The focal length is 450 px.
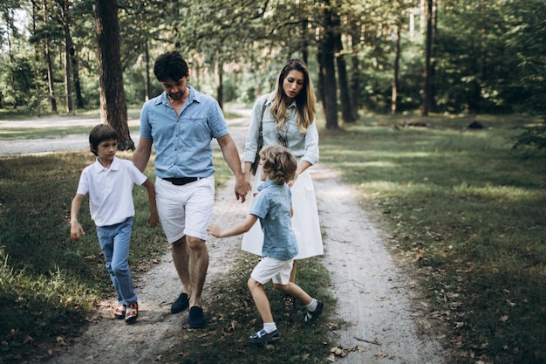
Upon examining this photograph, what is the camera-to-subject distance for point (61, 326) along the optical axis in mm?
4176

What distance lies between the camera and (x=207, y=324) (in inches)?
169

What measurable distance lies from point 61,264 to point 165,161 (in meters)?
2.06

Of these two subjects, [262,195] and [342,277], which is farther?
[342,277]

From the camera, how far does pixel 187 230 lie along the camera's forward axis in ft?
13.4

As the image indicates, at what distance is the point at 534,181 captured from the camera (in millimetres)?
10828

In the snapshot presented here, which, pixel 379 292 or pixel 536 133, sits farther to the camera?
pixel 536 133

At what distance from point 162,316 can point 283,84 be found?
8.51 ft

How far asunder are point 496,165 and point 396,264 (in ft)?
28.1

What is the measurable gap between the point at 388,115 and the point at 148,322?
33.3 meters

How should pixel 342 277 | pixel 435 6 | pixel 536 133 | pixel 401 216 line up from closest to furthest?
1. pixel 342 277
2. pixel 401 216
3. pixel 536 133
4. pixel 435 6

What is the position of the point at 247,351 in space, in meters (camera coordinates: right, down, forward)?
(-0.22, 1.44, 3.83)

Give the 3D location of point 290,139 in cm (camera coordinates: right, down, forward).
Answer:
(18, -42, 441)

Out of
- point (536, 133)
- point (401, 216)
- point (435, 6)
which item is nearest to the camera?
point (401, 216)

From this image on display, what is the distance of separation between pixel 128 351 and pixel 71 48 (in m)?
6.55

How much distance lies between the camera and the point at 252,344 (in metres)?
3.95

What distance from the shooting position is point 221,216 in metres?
8.45

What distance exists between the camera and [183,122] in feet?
13.7

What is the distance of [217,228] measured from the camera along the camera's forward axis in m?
3.59

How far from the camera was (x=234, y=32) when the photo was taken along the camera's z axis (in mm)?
16750

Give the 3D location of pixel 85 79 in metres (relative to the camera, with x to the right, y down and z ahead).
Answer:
(-3.97, -2.16, 9.51)

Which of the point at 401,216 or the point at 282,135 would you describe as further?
the point at 401,216

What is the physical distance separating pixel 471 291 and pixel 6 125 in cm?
673
